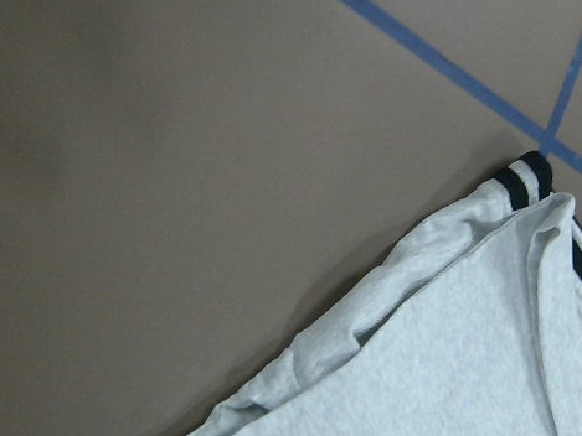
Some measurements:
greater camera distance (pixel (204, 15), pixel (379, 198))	Pixel (379, 198).
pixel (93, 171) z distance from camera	25 cm.
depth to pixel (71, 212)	25 cm.
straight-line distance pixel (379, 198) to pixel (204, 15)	13 cm.
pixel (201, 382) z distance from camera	28 cm.
